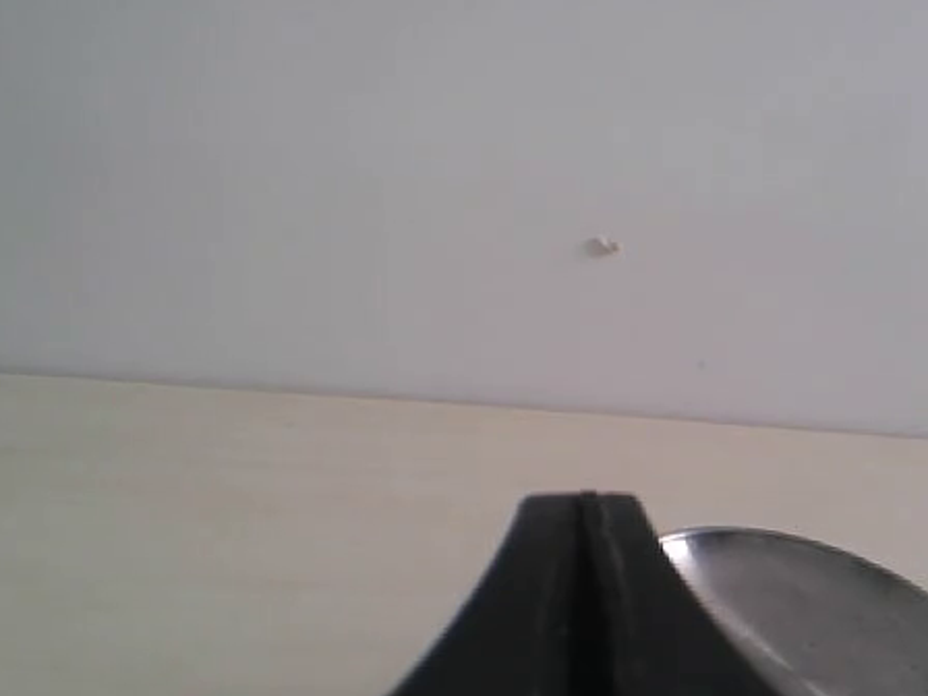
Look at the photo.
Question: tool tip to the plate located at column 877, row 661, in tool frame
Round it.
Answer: Right by 0.15m / down by 0.27m / forward by 0.31m

